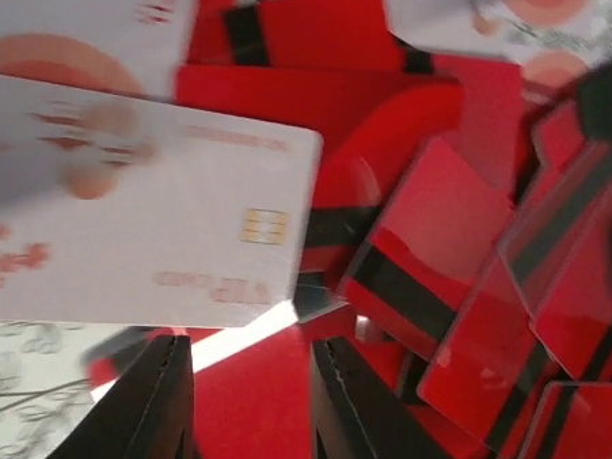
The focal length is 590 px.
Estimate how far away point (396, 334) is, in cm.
16.8
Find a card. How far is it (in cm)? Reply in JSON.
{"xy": [122, 203], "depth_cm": 13.8}
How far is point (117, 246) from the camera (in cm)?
13.9
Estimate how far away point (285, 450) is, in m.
0.166
